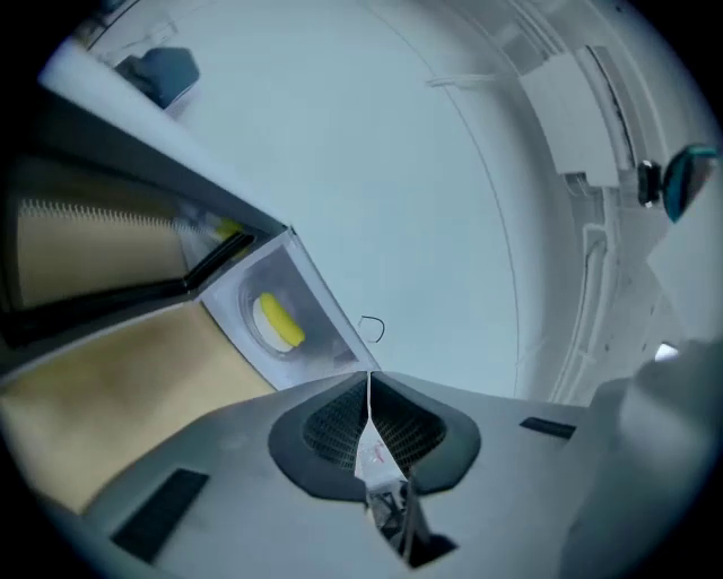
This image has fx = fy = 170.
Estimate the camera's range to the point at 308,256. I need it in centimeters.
26.5 centimeters

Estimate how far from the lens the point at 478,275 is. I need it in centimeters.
96.6 centimeters

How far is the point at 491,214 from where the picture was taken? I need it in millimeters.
882 millimeters

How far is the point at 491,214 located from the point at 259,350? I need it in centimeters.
131.4 centimeters

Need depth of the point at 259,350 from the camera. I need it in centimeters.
30.1 centimeters

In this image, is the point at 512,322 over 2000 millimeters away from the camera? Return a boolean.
false

